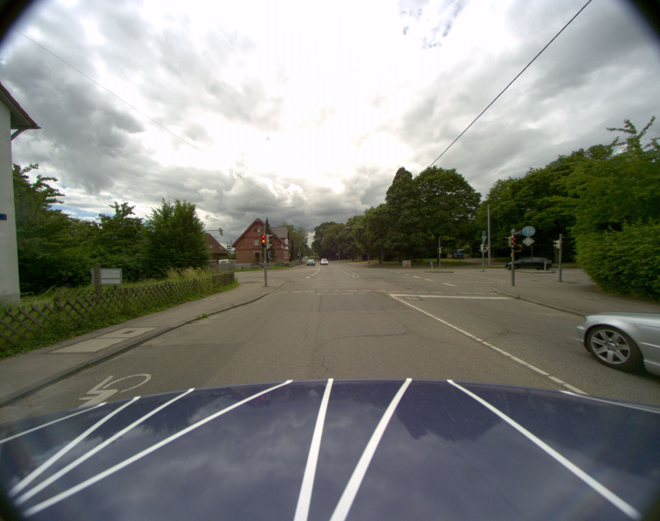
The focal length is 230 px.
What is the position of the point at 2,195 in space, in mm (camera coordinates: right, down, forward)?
(-11077, -2278, 7811)

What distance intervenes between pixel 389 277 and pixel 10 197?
19.3 metres

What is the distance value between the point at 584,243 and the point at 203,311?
57.5ft

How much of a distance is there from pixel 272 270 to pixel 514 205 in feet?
125

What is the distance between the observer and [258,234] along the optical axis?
4954 centimetres

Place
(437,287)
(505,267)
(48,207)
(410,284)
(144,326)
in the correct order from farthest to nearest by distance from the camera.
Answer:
(505,267)
(48,207)
(410,284)
(437,287)
(144,326)

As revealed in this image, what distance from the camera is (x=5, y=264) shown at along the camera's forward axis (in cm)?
787

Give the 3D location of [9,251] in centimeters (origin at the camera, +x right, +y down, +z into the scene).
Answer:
(-1109, -38, 797)

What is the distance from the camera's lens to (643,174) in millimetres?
10315

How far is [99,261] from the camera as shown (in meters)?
16.5

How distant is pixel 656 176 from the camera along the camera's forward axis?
9.61 metres

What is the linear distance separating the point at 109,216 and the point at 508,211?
47.9 meters

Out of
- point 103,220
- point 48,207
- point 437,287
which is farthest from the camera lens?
point 103,220

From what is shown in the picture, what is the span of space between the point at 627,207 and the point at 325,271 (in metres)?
26.5

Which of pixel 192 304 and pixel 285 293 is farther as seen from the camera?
pixel 285 293

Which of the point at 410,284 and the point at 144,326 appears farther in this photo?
the point at 410,284

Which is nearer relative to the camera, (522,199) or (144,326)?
(144,326)

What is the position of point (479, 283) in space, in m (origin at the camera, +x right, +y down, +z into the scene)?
(9.54, 1.30, 14.94)

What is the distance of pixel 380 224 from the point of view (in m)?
40.5

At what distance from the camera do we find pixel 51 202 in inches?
625

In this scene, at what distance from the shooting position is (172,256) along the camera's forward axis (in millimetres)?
18657

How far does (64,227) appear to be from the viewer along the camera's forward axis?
15.1 meters

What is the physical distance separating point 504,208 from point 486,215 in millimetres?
13862
